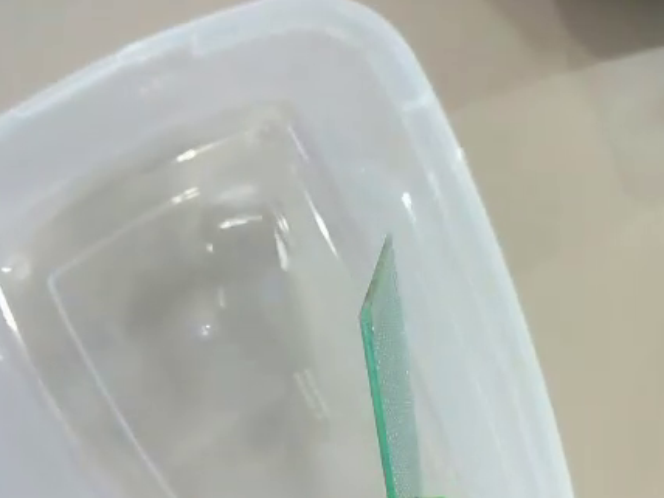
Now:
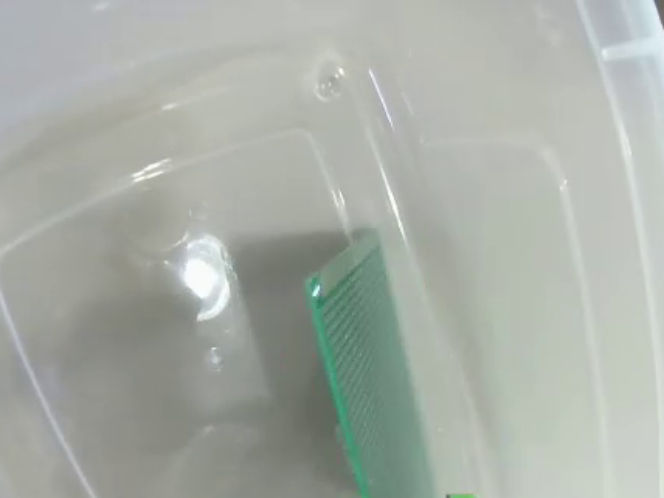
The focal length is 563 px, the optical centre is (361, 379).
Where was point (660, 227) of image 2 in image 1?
[458, 218]
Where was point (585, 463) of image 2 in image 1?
[474, 390]
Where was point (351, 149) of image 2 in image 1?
[287, 181]
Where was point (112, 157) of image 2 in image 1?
[124, 207]
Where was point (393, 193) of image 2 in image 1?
[321, 207]
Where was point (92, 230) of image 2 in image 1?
[117, 256]
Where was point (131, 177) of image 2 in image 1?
[138, 219]
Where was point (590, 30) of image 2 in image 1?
[393, 97]
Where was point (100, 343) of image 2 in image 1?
[128, 330]
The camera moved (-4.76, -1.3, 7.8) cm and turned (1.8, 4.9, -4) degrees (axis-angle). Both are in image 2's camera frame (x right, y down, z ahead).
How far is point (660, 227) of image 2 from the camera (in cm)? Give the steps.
Same point in image 1: (458, 218)
Lens distortion: too large to triangulate
Depth by eye ≈ 11.4 cm
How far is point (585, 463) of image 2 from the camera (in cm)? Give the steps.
Same point in image 1: (474, 390)
Lens distortion: too large to triangulate
Depth by eye ≈ 18.2 cm
